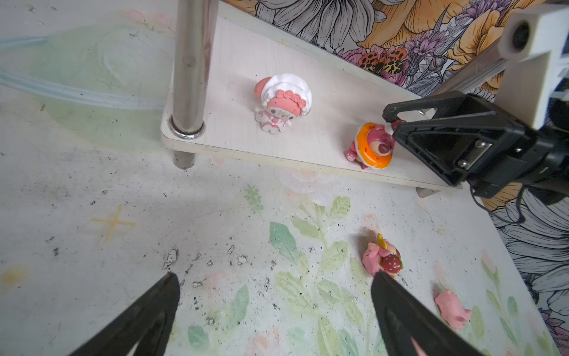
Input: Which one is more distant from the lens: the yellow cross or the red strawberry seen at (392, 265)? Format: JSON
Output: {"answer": "red strawberry"}
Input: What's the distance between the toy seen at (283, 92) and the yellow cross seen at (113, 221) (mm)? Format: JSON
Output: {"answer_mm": 191}
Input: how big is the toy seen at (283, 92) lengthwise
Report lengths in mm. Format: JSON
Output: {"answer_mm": 65}
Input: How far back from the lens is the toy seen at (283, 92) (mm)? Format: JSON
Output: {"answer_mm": 179}
